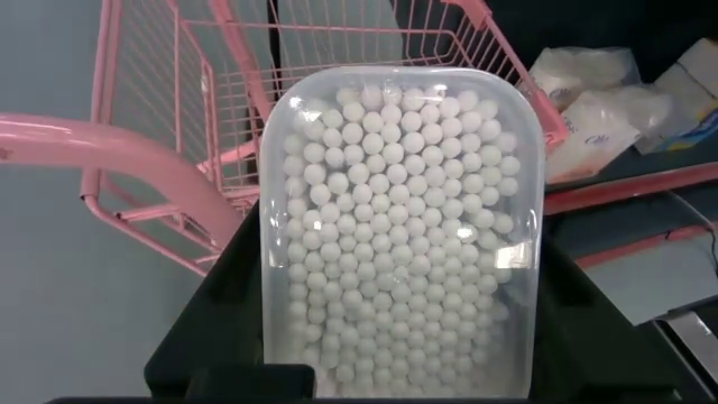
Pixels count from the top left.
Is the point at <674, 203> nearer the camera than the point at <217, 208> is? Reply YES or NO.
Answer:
NO
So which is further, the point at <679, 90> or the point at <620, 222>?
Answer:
the point at <620, 222>
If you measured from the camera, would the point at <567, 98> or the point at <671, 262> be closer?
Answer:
the point at <567, 98>
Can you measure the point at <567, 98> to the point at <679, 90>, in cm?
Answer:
approx. 26 cm
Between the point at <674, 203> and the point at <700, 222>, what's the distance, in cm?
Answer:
approx. 9 cm
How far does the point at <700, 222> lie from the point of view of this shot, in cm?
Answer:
approx. 120 cm
